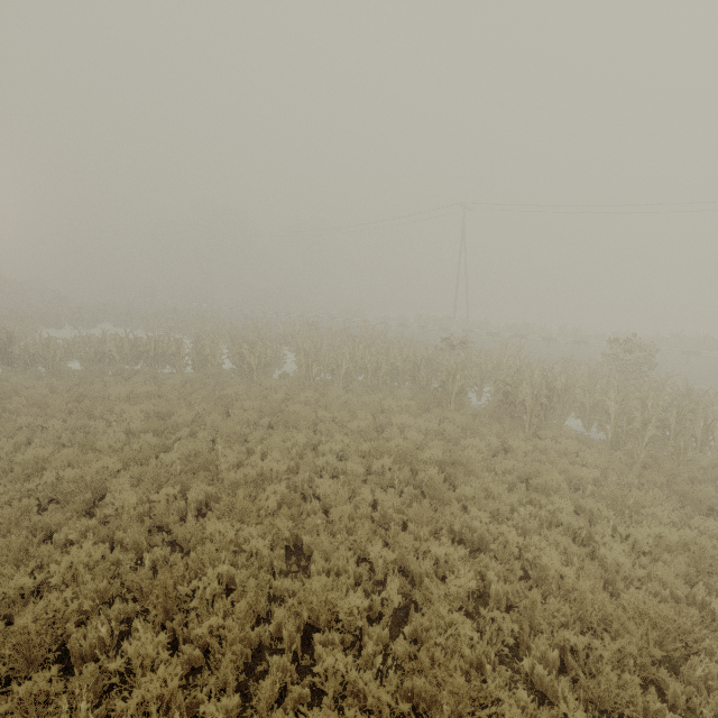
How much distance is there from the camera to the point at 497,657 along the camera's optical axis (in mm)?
4238

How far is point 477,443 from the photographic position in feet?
31.1

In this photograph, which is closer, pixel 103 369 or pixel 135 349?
pixel 103 369

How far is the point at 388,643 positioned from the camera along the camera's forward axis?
4668mm

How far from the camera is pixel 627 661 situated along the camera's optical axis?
4379 mm

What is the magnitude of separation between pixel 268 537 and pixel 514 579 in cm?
394

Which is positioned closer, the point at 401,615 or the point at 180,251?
the point at 401,615

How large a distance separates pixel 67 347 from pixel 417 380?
18292 millimetres

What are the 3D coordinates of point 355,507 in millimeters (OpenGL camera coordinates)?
(-79, -2987, -7215)

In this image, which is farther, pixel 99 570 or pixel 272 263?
pixel 272 263

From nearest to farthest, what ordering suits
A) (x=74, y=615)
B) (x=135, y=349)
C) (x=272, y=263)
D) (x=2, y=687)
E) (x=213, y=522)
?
(x=2, y=687), (x=74, y=615), (x=213, y=522), (x=135, y=349), (x=272, y=263)

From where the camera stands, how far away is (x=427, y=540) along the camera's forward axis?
6.30 metres

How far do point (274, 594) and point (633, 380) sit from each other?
14.7 metres

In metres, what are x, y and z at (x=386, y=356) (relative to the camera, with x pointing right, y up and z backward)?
(1.24, 0.13, -16.22)

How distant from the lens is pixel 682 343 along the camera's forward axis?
80.9 ft

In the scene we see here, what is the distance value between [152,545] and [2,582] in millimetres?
1874

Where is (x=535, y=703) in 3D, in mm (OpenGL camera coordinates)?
(1992, -3889, -4047)

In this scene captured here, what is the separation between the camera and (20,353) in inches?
624

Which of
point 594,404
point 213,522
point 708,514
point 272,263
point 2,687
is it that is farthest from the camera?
point 272,263

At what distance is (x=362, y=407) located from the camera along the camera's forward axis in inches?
485
